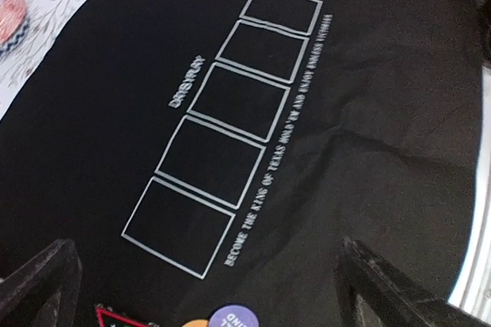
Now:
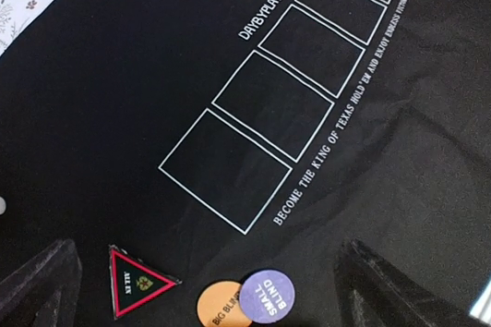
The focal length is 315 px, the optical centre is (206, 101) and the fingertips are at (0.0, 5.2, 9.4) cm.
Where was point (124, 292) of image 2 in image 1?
out of view
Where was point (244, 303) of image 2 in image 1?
out of view
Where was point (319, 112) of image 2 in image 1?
[252, 159]
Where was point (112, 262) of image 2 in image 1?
[99, 319]
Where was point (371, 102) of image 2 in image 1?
[302, 137]
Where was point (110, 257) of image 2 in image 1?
[97, 315]
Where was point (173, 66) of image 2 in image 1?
[118, 144]
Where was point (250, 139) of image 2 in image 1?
[193, 197]
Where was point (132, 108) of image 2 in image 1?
[91, 188]
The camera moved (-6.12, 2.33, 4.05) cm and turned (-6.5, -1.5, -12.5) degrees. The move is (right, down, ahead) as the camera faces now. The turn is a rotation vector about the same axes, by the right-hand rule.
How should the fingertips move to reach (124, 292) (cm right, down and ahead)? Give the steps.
Same point in image 1: out of view, so can't triangulate
Depth by eye ≈ 22.3 cm
Right of the camera ≈ -6.8 cm
Down from the camera ≈ 15.9 cm
Offset = (right, down, depth) - fingertips = (-6.8, 15.9, 22.3) - (0.0, 5.2, 9.4) = (-6.8, 10.7, 12.9) cm
Between the fingers? no
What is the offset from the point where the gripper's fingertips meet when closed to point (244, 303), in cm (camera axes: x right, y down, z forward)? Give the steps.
Same point in image 1: out of view, so can't triangulate
Depth by eye ≈ 21.8 cm
Right of the camera ≈ 3.1 cm
Down from the camera ≈ 16.4 cm
Offset = (right, down, depth) - fingertips = (3.1, 16.4, 21.8) - (0.0, 5.2, 9.4) = (3.1, 11.2, 12.4) cm
Between the fingers? no
